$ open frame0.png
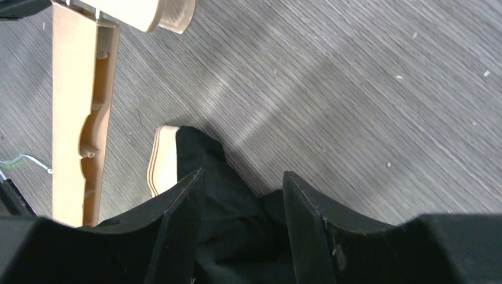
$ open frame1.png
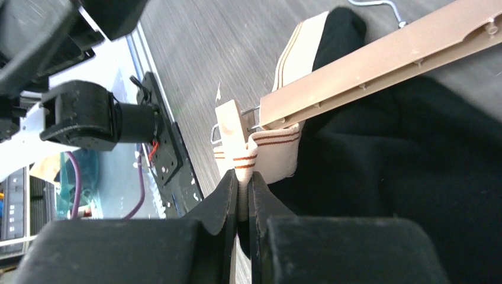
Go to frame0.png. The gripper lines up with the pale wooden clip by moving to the left.
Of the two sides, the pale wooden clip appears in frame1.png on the right.
